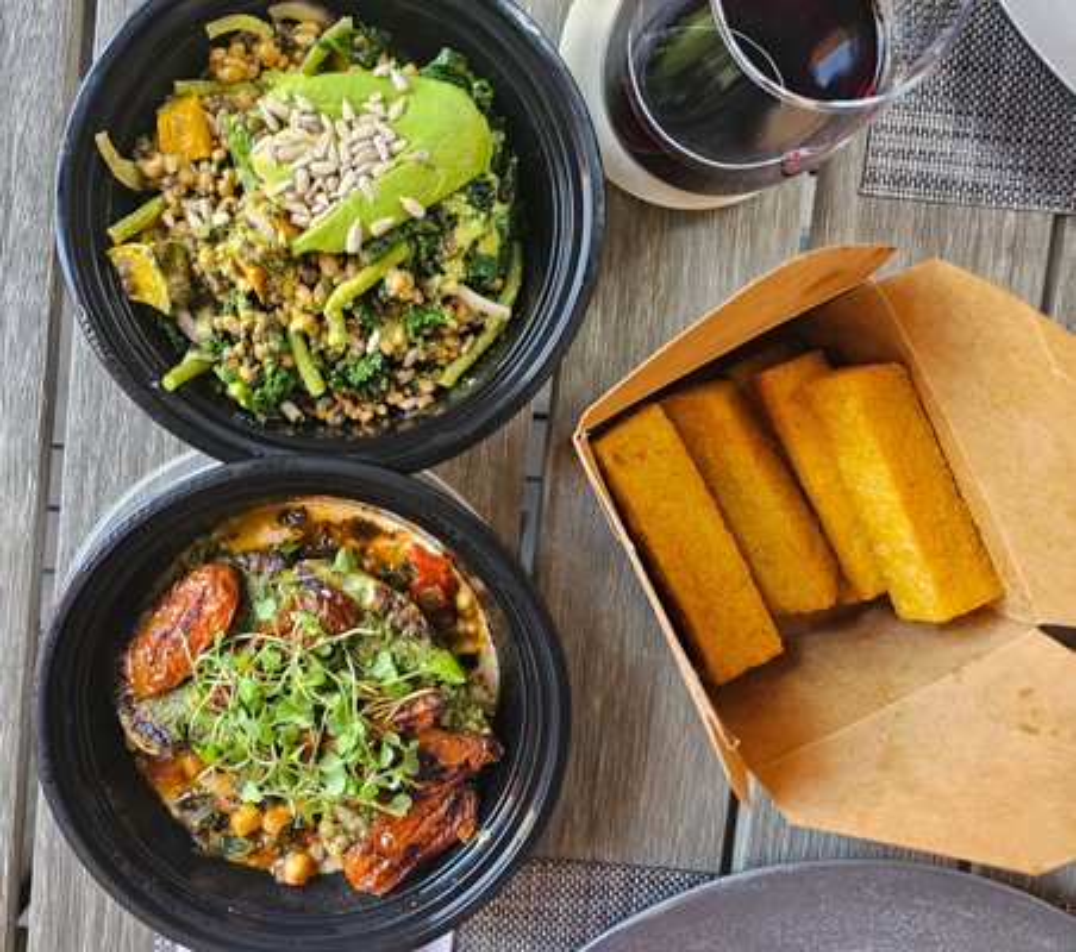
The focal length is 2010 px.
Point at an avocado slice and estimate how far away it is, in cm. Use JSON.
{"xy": [417, 127], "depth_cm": 66.2}
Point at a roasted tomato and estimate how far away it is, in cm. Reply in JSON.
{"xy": [182, 629], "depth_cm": 67.8}
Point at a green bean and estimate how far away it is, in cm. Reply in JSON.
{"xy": [489, 324], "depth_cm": 68.7}
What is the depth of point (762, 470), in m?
0.728
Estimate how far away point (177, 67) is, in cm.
67.8
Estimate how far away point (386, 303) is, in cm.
68.0
